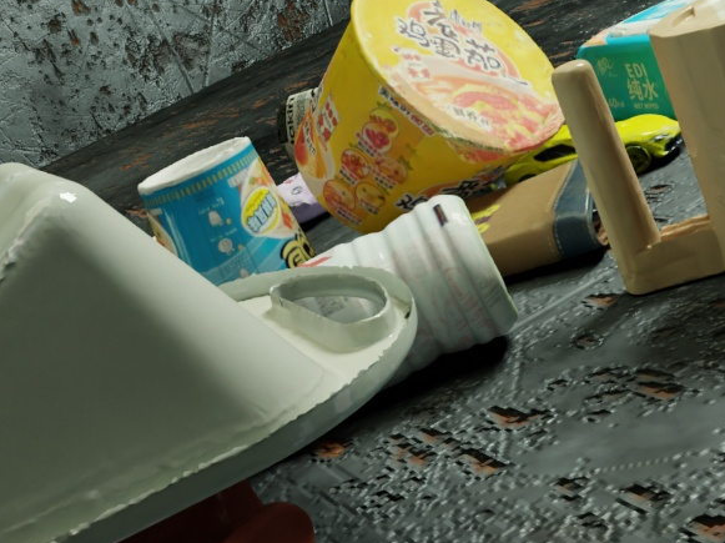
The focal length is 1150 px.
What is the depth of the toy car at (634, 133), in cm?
67.1
